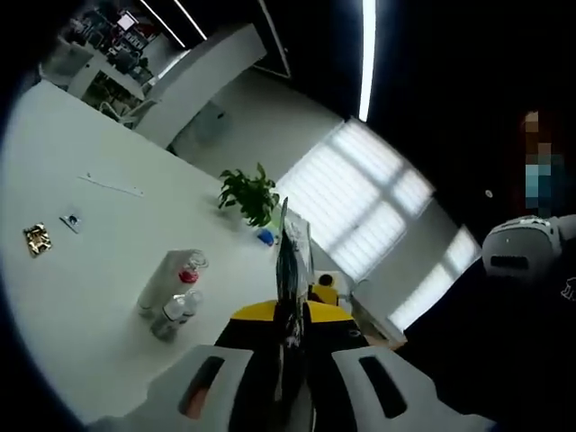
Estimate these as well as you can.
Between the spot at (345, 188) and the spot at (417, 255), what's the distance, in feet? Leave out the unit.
4.5

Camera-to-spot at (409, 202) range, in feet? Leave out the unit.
7.5

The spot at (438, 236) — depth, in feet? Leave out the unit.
6.9

